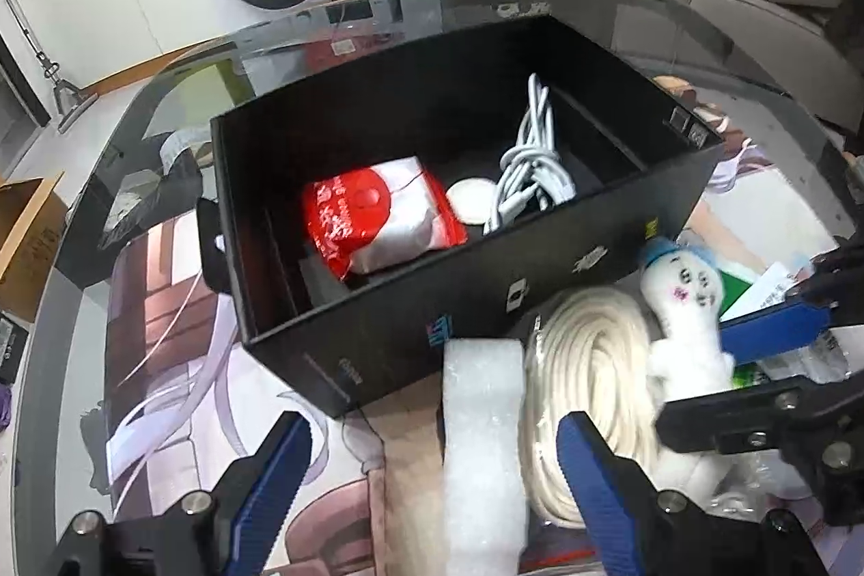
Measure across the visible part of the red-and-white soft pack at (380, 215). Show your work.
Actual size ≈ 6.3 cm
Endpoints: (310, 237), (445, 195)
Size in pixels = √((445 - 310)² + (237 - 195)²) = 141 px
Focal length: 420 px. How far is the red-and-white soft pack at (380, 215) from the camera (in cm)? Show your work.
Distance from the camera = focal length × actual size / size in pixels = 420 × 6.3 / 141 = 18.8 cm
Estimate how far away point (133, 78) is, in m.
1.328
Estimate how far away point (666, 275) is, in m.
0.142
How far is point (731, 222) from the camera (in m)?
0.188
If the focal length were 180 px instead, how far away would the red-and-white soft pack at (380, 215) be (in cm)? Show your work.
Distance from the camera = focal length × actual size / size in pixels = 180 × 6.3 / 141 = 8.0 cm
